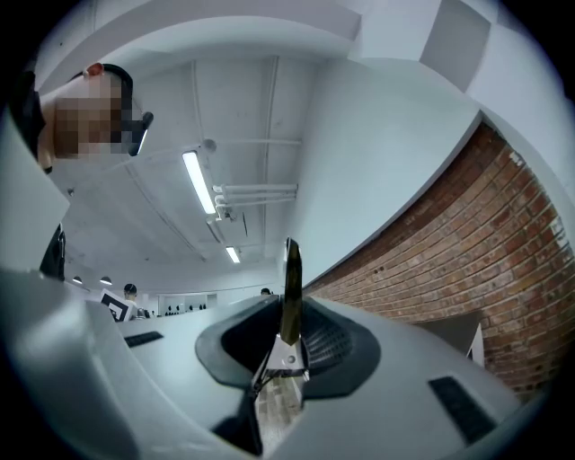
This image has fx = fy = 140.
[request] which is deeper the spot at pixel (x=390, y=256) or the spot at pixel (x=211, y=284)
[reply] spot at pixel (x=211, y=284)
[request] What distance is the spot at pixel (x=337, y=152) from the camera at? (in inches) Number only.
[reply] 41.8
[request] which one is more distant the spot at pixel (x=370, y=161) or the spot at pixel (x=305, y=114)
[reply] spot at pixel (x=305, y=114)
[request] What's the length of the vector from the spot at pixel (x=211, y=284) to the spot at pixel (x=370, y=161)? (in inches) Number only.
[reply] 222.1
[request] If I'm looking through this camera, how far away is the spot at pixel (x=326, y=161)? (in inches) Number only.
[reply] 48.9
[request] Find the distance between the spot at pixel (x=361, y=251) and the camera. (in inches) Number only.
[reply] 43.1
